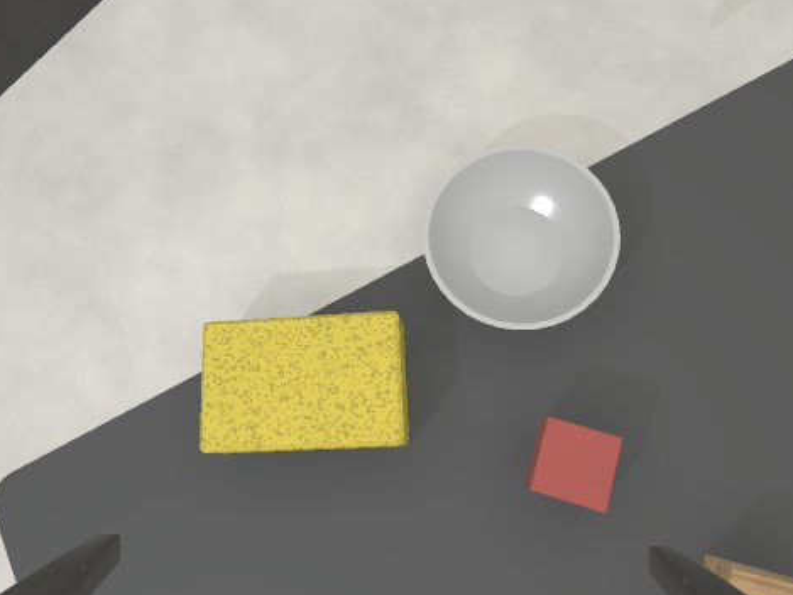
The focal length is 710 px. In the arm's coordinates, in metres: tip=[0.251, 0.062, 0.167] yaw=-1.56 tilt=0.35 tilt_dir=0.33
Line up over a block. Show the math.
Block: pixel (574, 463)
Going straight down, the gripper lands at: (438, 495)
Offset right in the image ≈ 0.063 m
Offset up in the image ≈ 0.017 m
Image right, in the arm's axes = (cos(yaw), sin(yaw)) = (cos(-1.56), sin(-1.56)) = (0.011, -1.000)
Image up, in the arm's axes = (-sin(yaw), cos(yaw)) = (1.000, 0.011)
Move = offset right * image right + offset up * image up = 0.063 * (0.011, -1.000) + 0.017 * (1.000, 0.011) = (0.018, -0.063) m
New position = tip + move = (0.251, 0.062) + (0.018, -0.063) = (0.269, -0.001) m
Length of the move = sqrt(0.018^2 + (-0.063)^2) = 0.066 m
Lined up already (within 0.02 m)? 0.066 >= 0.02, so no
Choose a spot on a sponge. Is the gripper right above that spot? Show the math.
Sponge: pixel (305, 384)
Going straight down, the gripper lands at: (438, 495)
Offset right in the image ≈ -0.062 m
Offset up in the image ≈ 0.052 m
Image right, in the arm's axes = (cos(yaw), sin(yaw)) = (cos(-1.56), sin(-1.56)) = (0.011, -1.000)
Image up, in the arm's axes = (-sin(yaw), cos(yaw)) = (1.000, 0.011)
Move = offset right * image right + offset up * image up = -0.062 * (0.011, -1.000) + 0.052 * (1.000, 0.011) = (0.051, 0.063) m
New position = tip + move = (0.251, 0.062) + (0.051, 0.063) = (0.302, 0.125) m
Length of the move = sqrt(0.051^2 + 0.063^2) = 0.081 m
Lined up (within 0.02 m)? 0.081 >= 0.02, so no
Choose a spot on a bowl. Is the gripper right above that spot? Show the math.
Bowl: pixel (521, 237)
Going straight down, the gripper lands at: (438, 495)
Offset right in the image ≈ 0.044 m
Offset up in the image ≈ 0.136 m
Image right, in the arm's axes = (cos(yaw), sin(yaw)) = (cos(-1.56), sin(-1.56)) = (0.011, -1.000)
Image up, in the arm's axes = (-sin(yaw), cos(yaw)) = (1.000, 0.011)
Move = offset right * image right + offset up * image up = 0.044 * (0.011, -1.000) + 0.136 * (1.000, 0.011) = (0.136, -0.043) m
New position = tip + move = (0.251, 0.062) + (0.136, -0.043) = (0.387, 0.019) m
Length of the move = sqrt(0.136^2 + (-0.043)^2) = 0.143 m
Lined up (within 0.02 m)? 0.143 >= 0.02, so no
